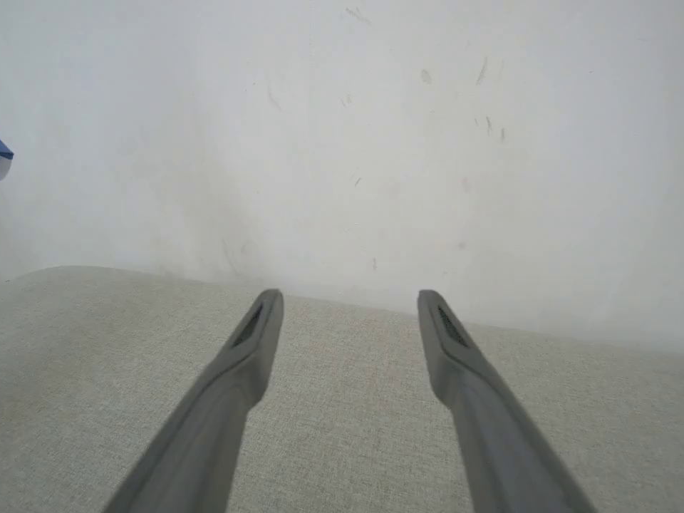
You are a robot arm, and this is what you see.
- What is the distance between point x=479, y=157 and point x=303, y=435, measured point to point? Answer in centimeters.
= 37.5
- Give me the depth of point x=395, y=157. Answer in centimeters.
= 46.9
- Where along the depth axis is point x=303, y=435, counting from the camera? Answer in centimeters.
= 24.5
